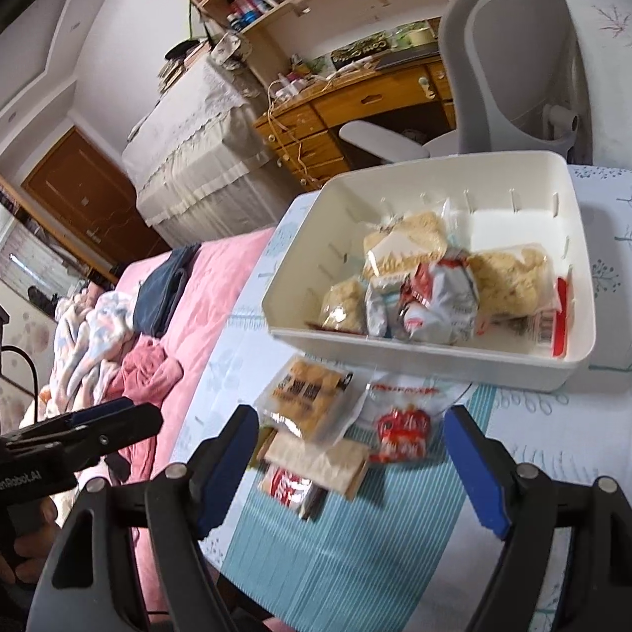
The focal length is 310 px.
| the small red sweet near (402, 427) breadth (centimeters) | 4.6 |
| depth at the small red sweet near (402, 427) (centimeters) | 24.7 |
